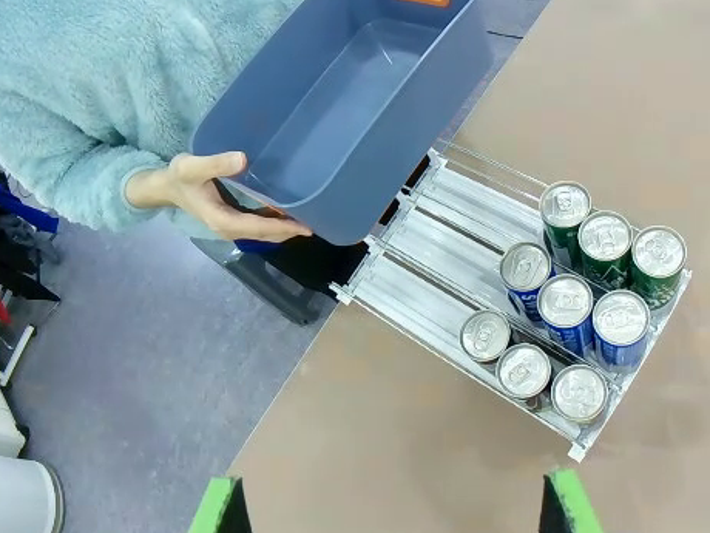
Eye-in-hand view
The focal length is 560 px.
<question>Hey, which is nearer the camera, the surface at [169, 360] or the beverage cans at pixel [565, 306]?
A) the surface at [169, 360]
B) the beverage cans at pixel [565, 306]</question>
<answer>B)</answer>
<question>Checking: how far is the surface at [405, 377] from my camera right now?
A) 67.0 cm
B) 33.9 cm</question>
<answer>A)</answer>
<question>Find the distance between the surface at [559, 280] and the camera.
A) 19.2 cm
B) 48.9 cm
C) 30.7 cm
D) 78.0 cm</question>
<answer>B)</answer>
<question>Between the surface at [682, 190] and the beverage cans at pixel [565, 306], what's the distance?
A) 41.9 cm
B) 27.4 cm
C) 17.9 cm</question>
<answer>B)</answer>
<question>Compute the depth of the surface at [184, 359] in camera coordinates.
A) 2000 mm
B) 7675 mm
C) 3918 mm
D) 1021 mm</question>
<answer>A)</answer>
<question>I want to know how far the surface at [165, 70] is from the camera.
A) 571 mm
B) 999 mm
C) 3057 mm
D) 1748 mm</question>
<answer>A)</answer>
